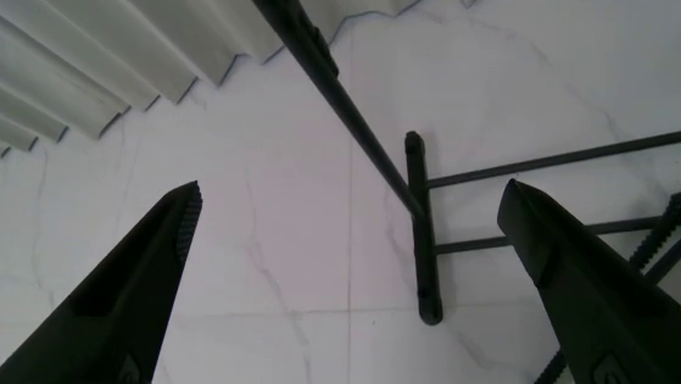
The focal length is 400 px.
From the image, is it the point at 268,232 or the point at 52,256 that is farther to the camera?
the point at 52,256

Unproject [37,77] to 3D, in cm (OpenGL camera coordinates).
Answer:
(-100.6, 38.1, -125.2)

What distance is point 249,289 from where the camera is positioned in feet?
3.04

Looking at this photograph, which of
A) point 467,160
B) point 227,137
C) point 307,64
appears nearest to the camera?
point 307,64

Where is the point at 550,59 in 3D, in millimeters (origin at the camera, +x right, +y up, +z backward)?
(441, 280, -864)

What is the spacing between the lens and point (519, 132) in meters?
0.82

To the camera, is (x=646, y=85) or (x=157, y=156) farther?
(x=157, y=156)

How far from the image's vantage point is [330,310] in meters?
0.83

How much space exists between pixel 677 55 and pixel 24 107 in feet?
6.24

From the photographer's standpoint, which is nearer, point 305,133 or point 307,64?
point 307,64

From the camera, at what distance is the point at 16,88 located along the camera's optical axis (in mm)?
1256

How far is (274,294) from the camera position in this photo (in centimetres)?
89.6

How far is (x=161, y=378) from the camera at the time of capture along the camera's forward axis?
917mm

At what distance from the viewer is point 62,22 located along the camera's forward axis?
1.08 metres

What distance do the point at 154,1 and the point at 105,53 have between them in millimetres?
278

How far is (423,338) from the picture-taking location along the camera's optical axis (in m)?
0.73

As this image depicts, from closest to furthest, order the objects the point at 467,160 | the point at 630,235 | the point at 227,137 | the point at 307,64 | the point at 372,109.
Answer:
the point at 307,64, the point at 630,235, the point at 467,160, the point at 372,109, the point at 227,137

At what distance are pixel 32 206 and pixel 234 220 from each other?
1001 mm

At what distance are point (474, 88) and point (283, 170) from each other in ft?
1.64

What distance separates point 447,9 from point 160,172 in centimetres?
95.8

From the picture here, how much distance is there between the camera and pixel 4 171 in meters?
1.65

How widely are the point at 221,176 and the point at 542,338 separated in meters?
0.86

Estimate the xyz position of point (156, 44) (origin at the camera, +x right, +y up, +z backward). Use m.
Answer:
(-0.559, 0.447, -1.175)
